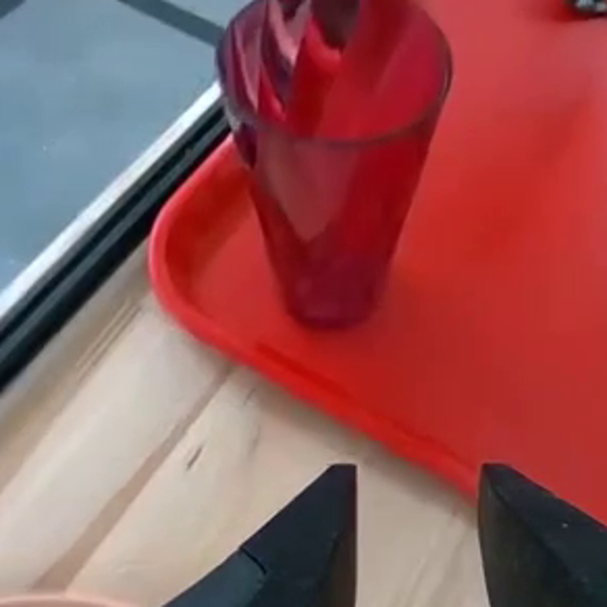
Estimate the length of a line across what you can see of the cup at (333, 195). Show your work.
Actual span ≈ 14.2 cm
Endpoints: (333, 48), (333, 327)
Span in pixels = 327 − 48 = 279 px
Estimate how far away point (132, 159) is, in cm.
149.3
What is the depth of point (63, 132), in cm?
152.9
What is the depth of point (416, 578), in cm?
32.8
